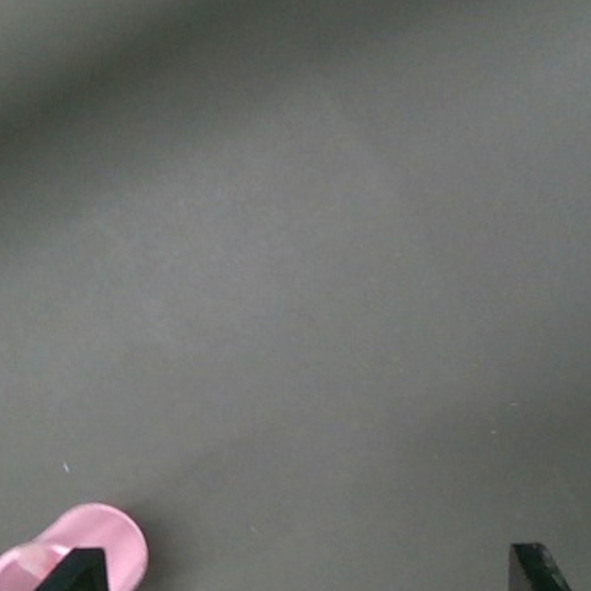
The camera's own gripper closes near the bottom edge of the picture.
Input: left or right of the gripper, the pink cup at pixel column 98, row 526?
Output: Left.
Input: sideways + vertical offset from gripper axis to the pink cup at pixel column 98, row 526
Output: Left: 18.3 centimetres / down: 11.6 centimetres.
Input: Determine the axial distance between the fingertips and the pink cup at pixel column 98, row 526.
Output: 34.0 centimetres.
